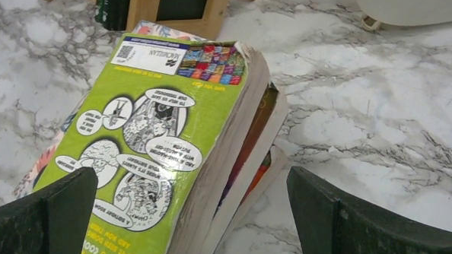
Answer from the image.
lateral correction for the lime green Treehouse book located at x=151, y=116:
left
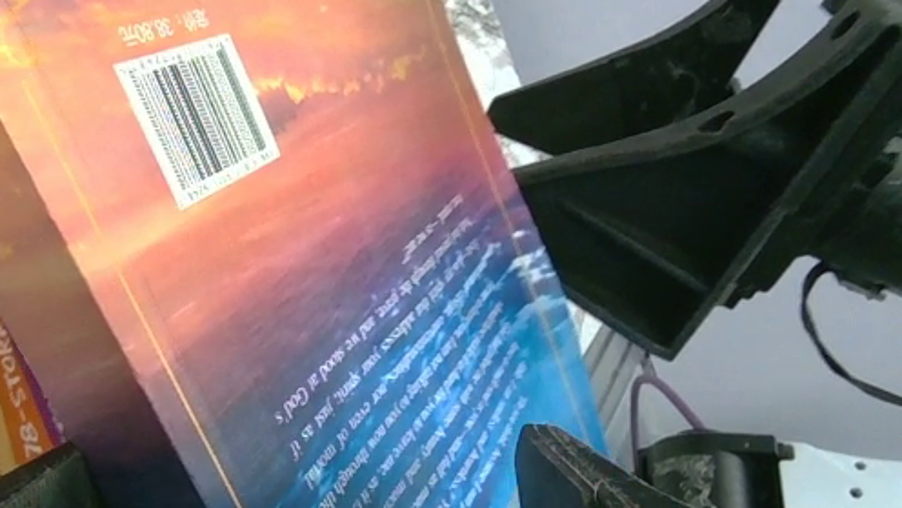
lateral correction for the sunset-covered book located at x=164, y=68:
left
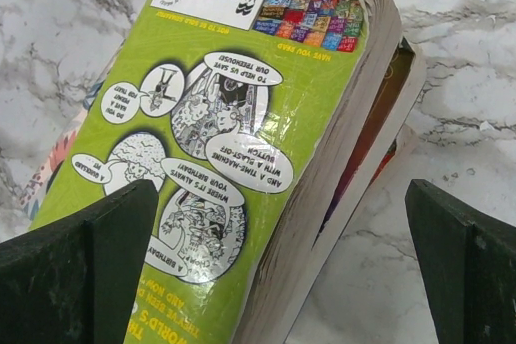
lateral correction for the lime green book located at x=225, y=118:
left
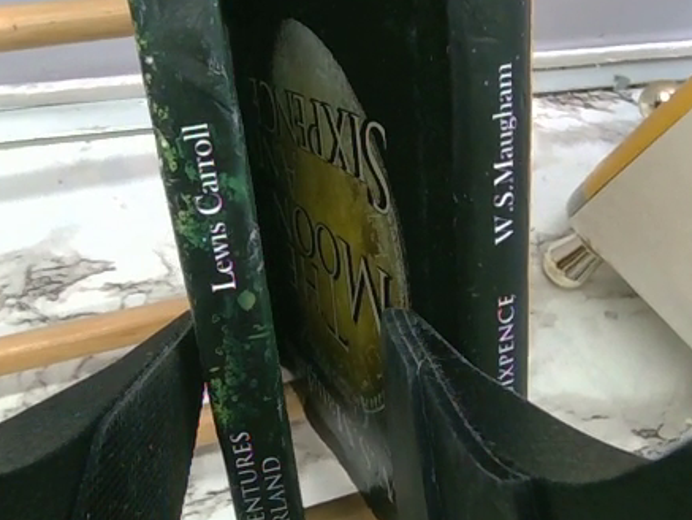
lateral correction for the dark green book located at x=216, y=252:
left
